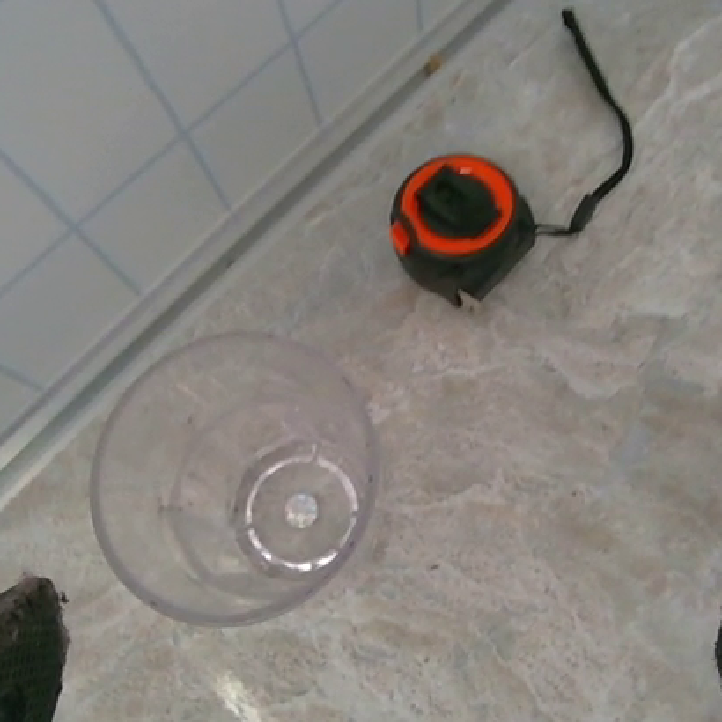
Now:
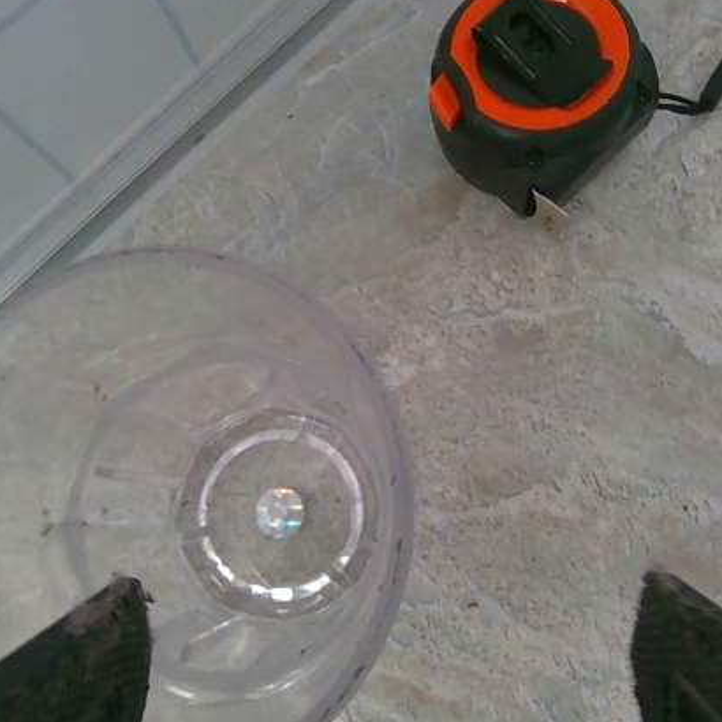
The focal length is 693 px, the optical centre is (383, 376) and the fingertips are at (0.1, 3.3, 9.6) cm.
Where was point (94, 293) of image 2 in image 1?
[193, 359]
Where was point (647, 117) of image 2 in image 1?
[530, 241]
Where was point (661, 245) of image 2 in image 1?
[550, 321]
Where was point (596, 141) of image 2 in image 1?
[496, 258]
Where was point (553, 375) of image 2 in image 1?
[482, 411]
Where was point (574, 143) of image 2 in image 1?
[482, 260]
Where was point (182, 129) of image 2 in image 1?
[215, 257]
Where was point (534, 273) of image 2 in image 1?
[467, 344]
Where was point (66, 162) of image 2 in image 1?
[137, 283]
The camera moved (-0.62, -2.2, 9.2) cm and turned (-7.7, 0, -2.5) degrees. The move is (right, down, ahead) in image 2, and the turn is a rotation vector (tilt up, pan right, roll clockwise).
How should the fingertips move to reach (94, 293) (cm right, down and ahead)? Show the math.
Match in image 1: (193, 359)
Lens distortion: small
Corrected for the turn = (193, 359) rotated by (7.7, 0, 2.5) degrees = (193, 257)
Parallax in x = 193 - 94 = 99 px
Pixels from centre = 193 - 383 = -190 px
Depth = (focal length × move right - pixels from centre × move ahead) / parallax = (693 × (-0.62) - (-190) × 9.2) / 99 = (-429.66 - (-1748)) / 99 = 1318.34 / 99 = 13.3 cm
Right of the camera = (x - centre x) × depth / focal length = (94 - 383) × 13.3 / 693 = -5.5 cm
Down from the camera = (y - centre y) × depth / focal length = (293 - 376) × 13.3 / 693 = -1.6 cm
Offset = (right, down, depth) - fingertips = (-5.5, -1.6, 13.3) - (0.1, 3.3, 9.6) = (-5.6, -4.9, 3.7) cm
Would the fingertips close on that exact spot? no
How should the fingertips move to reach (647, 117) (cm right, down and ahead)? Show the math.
Match in image 1: (530, 241)
Lens distortion: small
Corrected for the turn = (530, 241) rotated by (7.7, 0, 2.5) degrees = (543, 148)
Parallax in x = 543 - 647 = -104 px
Pixels from centre = 543 - 383 = 160 px
Depth = (focal length × move right - pixels from centre × move ahead) / parallax = (693 × (-0.62) - 160 × 9.2) / (-104) = (-429.66 - 1472) / (-104) = -1901.66 / (-104) = 18.3 cm
Right of the camera = (x - centre x) × depth / focal length = (647 - 383) × 18.3 / 693 = 7.0 cm
Down from the camera = (y - centre y) × depth / focal length = (117 - 376) × 18.3 / 693 = -6.8 cm
Offset = (right, down, depth) - fingertips = (7.0, -6.8, 18.3) - (0.1, 3.3, 9.6) = (6.9, -10.1, 8.7) cm
Would the fingertips close on that exact spot? no
